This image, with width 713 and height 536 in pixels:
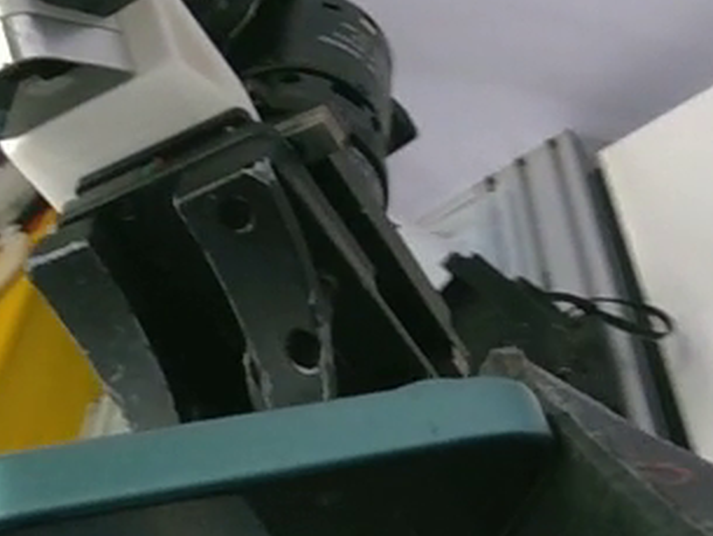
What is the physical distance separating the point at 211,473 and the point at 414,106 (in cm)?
76.4

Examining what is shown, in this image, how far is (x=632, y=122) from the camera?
2.733 ft

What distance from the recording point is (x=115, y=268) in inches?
9.16

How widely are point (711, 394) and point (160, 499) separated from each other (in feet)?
1.730

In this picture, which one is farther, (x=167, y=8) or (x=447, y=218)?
(x=447, y=218)

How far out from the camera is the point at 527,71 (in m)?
0.816

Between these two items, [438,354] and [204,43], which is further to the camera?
[438,354]

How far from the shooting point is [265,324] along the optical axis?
0.733 ft

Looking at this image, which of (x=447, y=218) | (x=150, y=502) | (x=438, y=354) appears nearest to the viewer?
(x=150, y=502)

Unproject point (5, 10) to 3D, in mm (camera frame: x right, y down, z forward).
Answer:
(-70, -51, 192)

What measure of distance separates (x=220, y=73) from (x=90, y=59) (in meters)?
0.035

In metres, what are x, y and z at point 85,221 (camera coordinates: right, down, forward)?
(-0.064, -0.011, 0.233)

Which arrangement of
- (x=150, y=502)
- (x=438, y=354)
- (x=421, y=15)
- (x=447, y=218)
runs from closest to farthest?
(x=150, y=502), (x=438, y=354), (x=421, y=15), (x=447, y=218)

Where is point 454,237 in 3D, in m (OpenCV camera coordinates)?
(0.077, -0.025, 0.845)

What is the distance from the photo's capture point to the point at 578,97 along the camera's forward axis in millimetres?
825

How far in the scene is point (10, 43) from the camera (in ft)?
0.628

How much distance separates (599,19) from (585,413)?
0.714 m

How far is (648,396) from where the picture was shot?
0.596 metres

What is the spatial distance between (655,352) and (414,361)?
406mm

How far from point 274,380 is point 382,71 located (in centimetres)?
13.4

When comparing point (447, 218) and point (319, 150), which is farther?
point (447, 218)

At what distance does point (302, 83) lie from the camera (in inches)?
11.01

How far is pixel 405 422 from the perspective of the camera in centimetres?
11.0
